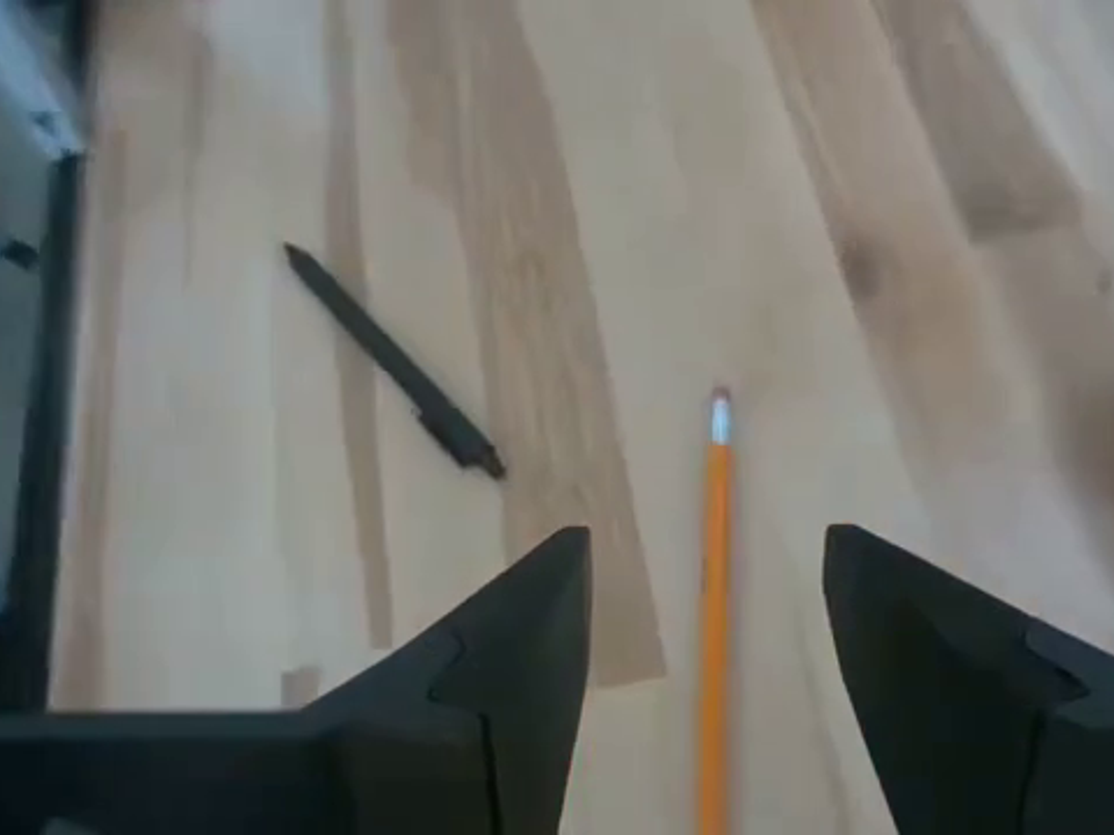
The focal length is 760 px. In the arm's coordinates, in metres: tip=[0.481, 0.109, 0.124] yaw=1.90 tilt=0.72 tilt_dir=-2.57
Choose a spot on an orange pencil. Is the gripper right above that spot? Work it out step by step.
Orange pencil: at (715, 627)
Spot straight below the gripper: (758, 625)
Gap right in the image ≈ -0.013 m
Gap up in the image ≈ -0.001 m
Image right, in the arm's axes = (cos(yaw), sin(yaw)) = (cos(1.90), sin(1.90)) = (-0.323, 0.946)
Image up, in the arm's axes = (-sin(yaw), cos(yaw)) = (-0.946, -0.323)
Move = gap right × image right + gap up × image up = -0.013 × (-0.323, 0.946) + (-0.001) × (-0.946, -0.323) = (0.005, -0.012) m
New position = tip + move = (0.481, 0.109) + (0.005, -0.012) = (0.486, 0.097) m
Length of the move = √(0.005² + (-0.012)²) = 0.013 m
Lined up (within 0.02 m)? 0.013 < 0.02, so yes
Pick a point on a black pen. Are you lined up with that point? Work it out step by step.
Black pen: at (395, 358)
Spot straight below the gripper: (758, 625)
Gap right in the image ≈ -0.130 m
Gap up in the image ≈ 0.097 m
Image right, in the arm's axes = (cos(yaw), sin(yaw)) = (cos(1.90), sin(1.90)) = (-0.323, 0.946)
Image up, in the arm's axes = (-sin(yaw), cos(yaw)) = (-0.946, -0.323)
Move = gap right × image right + gap up × image up = -0.130 × (-0.323, 0.946) + 0.097 × (-0.946, -0.323) = (-0.050, -0.154) m
New position = tip + move = (0.481, 0.109) + (-0.050, -0.154) = (0.431, -0.045) m
Length of the move = √((-0.050)² + (-0.154)²) = 0.162 m
Lined up (within 0.02 m)? 0.162 ≥ 0.02, so no
